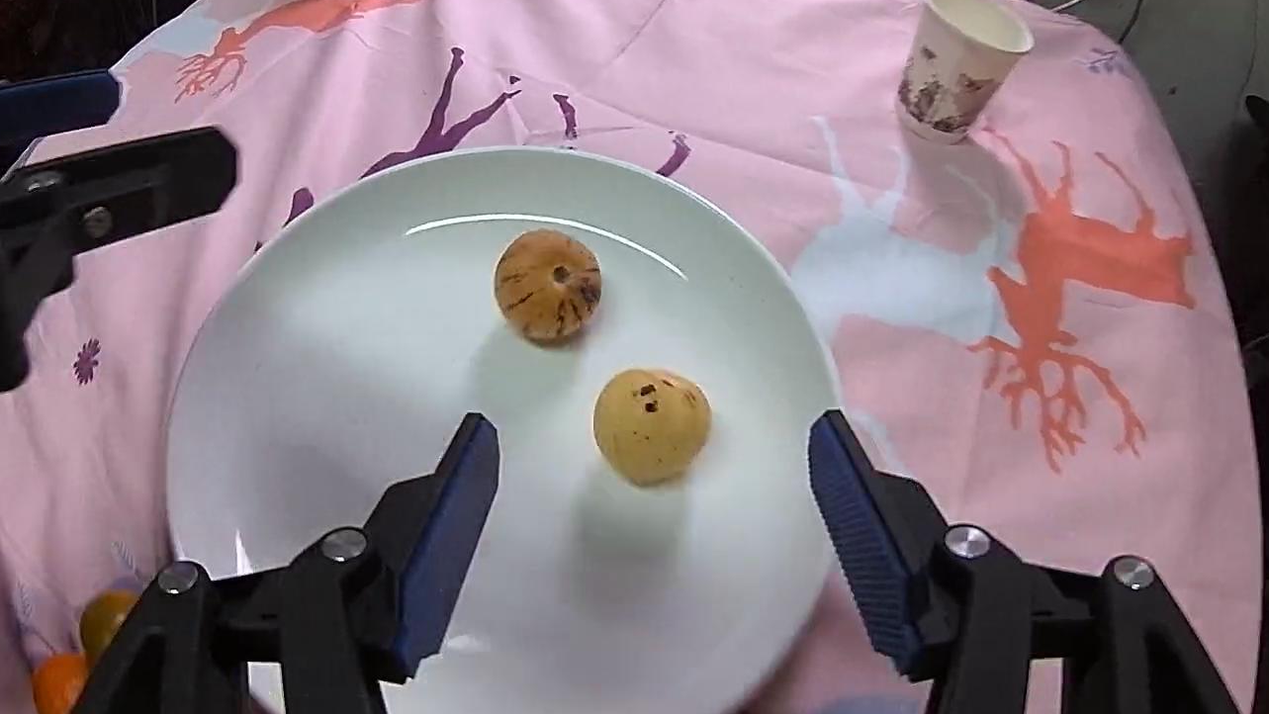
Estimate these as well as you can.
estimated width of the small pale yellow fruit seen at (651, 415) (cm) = 4
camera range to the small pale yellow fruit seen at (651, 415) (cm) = 19
